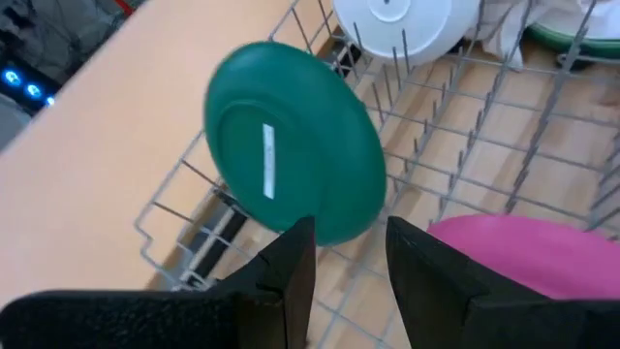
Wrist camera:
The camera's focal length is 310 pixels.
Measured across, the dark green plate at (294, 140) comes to 8.8 inches.
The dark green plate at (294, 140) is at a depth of 11.7 inches.
